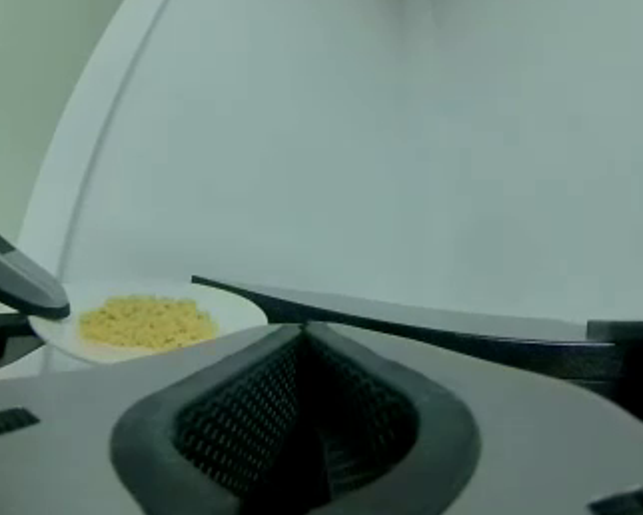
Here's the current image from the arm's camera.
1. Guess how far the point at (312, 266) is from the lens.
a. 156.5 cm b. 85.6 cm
b. 85.6 cm
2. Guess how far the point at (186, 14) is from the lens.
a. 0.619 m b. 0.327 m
a. 0.619 m
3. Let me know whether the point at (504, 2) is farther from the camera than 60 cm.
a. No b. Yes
b. Yes
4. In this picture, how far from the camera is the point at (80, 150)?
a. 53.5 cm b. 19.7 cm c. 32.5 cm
a. 53.5 cm
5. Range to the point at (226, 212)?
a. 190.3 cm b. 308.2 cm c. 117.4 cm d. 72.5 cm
d. 72.5 cm
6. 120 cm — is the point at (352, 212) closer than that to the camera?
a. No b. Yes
b. Yes
